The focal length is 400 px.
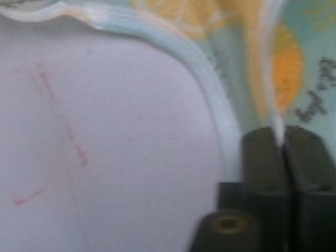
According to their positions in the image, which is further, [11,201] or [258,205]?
[11,201]

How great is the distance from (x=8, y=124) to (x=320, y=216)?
0.10 metres

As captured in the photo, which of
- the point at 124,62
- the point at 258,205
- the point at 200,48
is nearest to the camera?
the point at 258,205

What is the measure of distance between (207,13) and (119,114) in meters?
0.04

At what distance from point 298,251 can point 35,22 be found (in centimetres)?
10.4

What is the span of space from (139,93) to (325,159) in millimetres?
66

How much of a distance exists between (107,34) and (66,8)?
0.02 meters

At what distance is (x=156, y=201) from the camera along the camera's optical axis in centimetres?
11.5

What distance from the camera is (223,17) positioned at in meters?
0.12

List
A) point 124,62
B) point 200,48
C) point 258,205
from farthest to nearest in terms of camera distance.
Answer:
point 124,62
point 200,48
point 258,205

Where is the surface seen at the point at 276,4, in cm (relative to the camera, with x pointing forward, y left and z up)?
(11.0, -3.1, 3.5)

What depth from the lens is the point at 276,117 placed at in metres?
0.10

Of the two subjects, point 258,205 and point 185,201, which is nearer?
point 258,205

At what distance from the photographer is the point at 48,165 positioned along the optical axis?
128 millimetres

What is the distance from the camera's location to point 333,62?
0.12m

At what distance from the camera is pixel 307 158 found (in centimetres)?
8.2

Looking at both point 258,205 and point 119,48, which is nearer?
point 258,205

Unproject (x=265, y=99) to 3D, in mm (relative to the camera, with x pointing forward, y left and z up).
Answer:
(99, -25, 7)

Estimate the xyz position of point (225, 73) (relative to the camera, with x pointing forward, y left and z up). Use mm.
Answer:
(107, -16, 14)

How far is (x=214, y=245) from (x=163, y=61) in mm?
62

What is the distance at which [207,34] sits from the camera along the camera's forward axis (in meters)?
0.12

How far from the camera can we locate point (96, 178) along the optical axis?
0.12 metres

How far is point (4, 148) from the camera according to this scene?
134 millimetres
